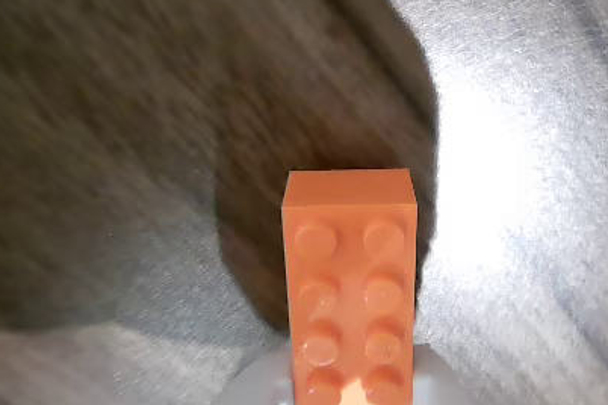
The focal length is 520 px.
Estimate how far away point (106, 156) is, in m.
0.08
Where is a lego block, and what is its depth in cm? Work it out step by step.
Pixel: (347, 219)
Edges: (287, 291), (413, 289)
Apparent size = √((413 - 287)² + (291 - 289)²) = 126 px
Real size ≈ 2.0 cm
Depth = focal length × real size / apparent size = 520 × 2.0 / 126 = 8.3 cm
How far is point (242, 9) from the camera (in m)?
0.08
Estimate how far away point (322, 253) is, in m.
0.08
